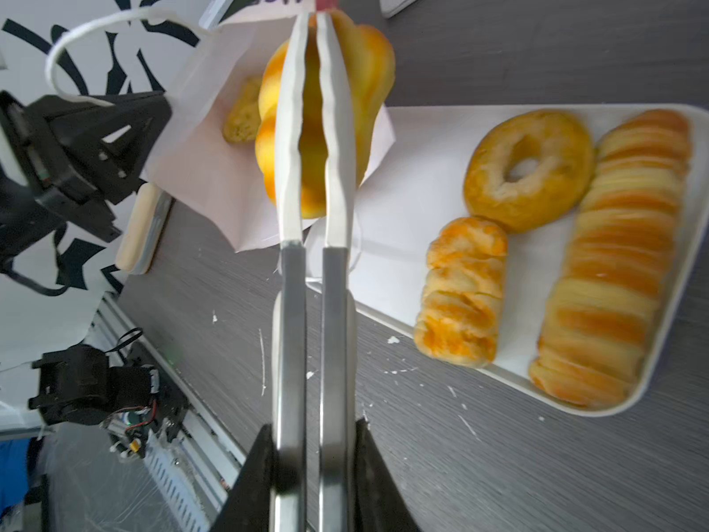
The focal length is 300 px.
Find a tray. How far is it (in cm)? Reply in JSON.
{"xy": [410, 198], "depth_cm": 31.7}
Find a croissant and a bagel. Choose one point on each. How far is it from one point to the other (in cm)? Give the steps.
Croissant: at (602, 303), depth ~ 19.2 cm
Bagel: at (543, 135), depth ~ 23.4 cm
Difference across the image ~ 11.9 cm
Depth difference = 23.4 - 19.2 = 4.2 cm
Straight-line distance = sqrt(difference across the image**2 + depth difference**2) = sqrt(11.9**2 + 4.2**2) = 12.6 cm
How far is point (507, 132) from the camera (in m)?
0.248
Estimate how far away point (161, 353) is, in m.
0.511
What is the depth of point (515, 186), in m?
0.235
